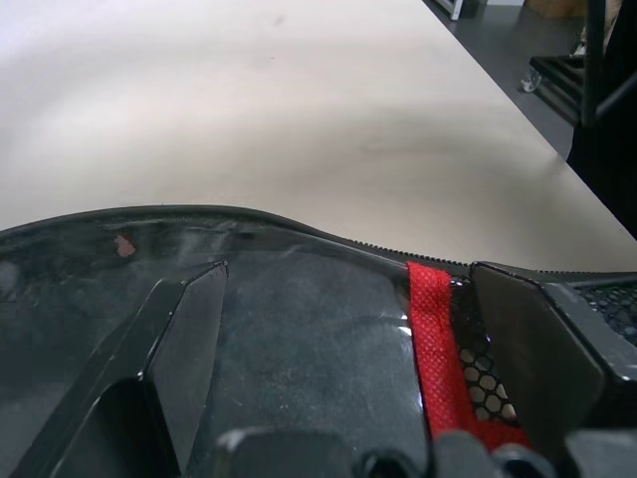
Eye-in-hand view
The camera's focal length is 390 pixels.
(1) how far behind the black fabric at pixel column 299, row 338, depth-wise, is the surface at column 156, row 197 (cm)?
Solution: 6.5
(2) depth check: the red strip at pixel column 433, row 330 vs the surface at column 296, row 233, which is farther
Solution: surface at column 296, row 233
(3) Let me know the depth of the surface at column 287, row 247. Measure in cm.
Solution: 12.9
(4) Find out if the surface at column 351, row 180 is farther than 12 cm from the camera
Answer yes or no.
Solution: Yes
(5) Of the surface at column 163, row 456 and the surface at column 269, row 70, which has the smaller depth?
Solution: surface at column 163, row 456
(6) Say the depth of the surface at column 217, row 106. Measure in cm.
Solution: 23.1
